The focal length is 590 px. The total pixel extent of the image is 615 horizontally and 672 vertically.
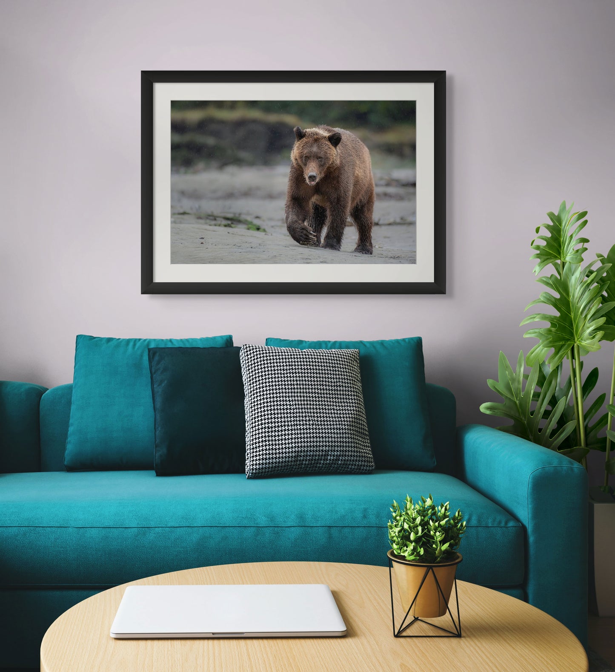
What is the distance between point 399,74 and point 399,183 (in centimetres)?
47

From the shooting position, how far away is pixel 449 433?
240 centimetres

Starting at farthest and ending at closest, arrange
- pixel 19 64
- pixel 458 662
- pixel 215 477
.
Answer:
pixel 19 64, pixel 215 477, pixel 458 662

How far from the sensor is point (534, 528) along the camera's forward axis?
5.25 feet

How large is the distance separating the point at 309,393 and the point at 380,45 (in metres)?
1.65

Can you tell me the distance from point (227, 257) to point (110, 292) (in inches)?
21.3

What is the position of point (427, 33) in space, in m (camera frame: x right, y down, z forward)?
(0.54, -1.35, 2.66)

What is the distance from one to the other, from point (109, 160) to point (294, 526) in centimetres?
186

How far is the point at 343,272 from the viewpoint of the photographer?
2.66 meters

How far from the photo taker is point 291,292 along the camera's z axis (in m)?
2.64

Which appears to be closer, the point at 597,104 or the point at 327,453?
the point at 327,453

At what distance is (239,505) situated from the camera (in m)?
1.65

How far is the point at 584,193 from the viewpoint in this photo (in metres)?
2.69

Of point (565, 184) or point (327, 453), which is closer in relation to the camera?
point (327, 453)

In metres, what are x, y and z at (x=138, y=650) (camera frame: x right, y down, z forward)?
(-0.26, 0.48, 0.90)

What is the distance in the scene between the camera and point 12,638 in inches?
62.6

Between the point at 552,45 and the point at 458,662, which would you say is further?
the point at 552,45

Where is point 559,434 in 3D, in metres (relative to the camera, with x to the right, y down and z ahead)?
(0.94, 0.36, 2.21)

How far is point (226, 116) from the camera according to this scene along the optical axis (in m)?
2.66

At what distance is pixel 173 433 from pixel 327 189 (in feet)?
4.26

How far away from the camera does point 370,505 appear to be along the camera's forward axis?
1.64 m

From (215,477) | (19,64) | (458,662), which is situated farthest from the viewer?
(19,64)

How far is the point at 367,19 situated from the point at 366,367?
157cm
